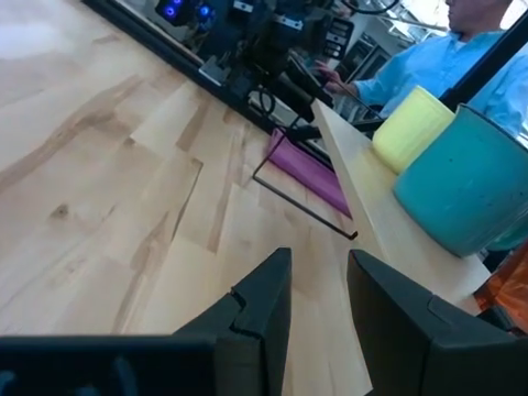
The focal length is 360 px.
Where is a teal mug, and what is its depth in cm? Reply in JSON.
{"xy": [477, 180], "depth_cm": 28.7}
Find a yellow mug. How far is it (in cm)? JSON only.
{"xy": [419, 120], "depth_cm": 41.0}
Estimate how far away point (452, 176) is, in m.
0.299
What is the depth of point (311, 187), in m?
0.643
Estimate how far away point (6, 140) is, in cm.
27.6
